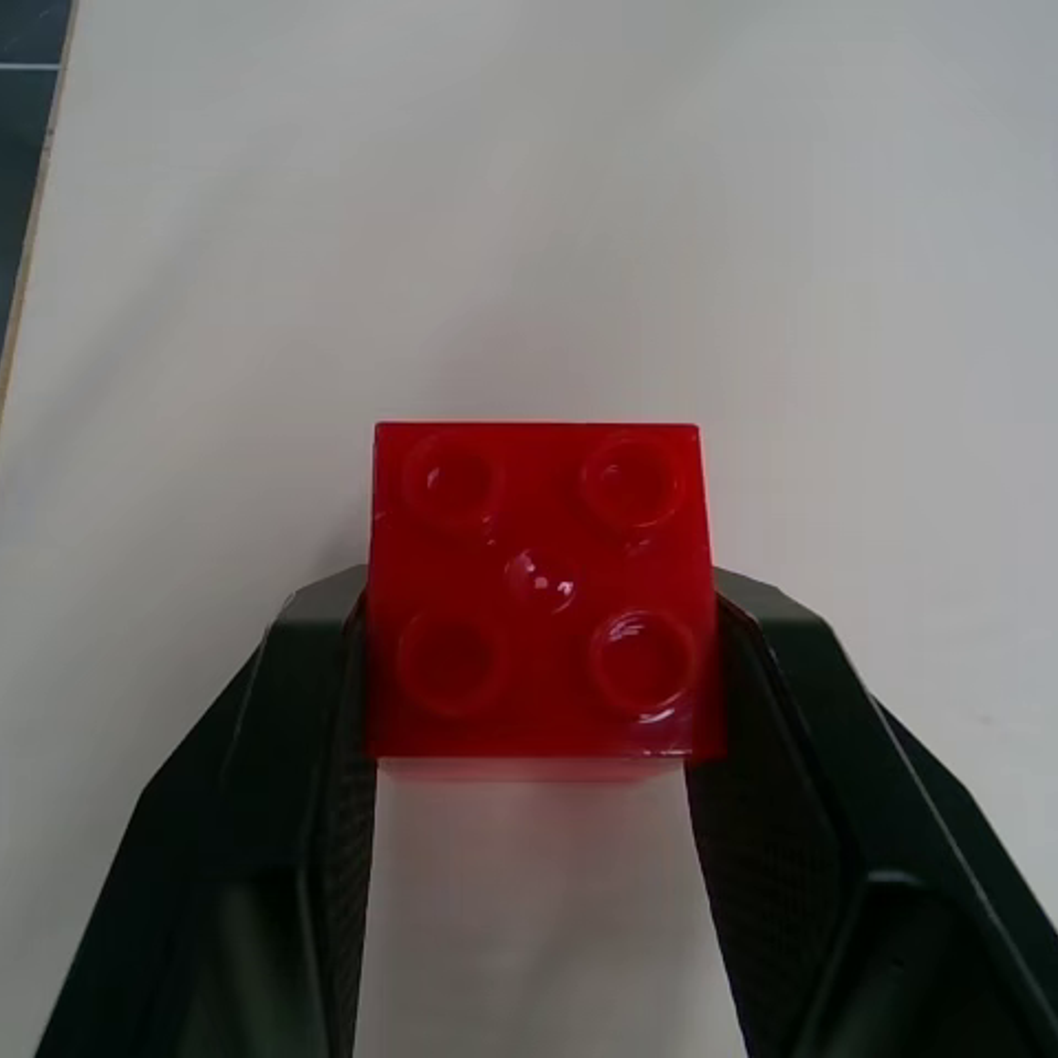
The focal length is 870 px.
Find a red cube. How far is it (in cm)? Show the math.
Position in the image: (541, 589)
Endpoints: (366, 591), (713, 591)
Size in the image = 713 − 366 = 347 px
Real size ≈ 3.1 cm
Depth = focal length × real size ÷ size in the image = 870 × 3.1 ÷ 347 = 7.8 cm
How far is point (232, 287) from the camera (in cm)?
13.7
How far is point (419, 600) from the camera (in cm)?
7.9
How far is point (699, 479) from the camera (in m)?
0.082
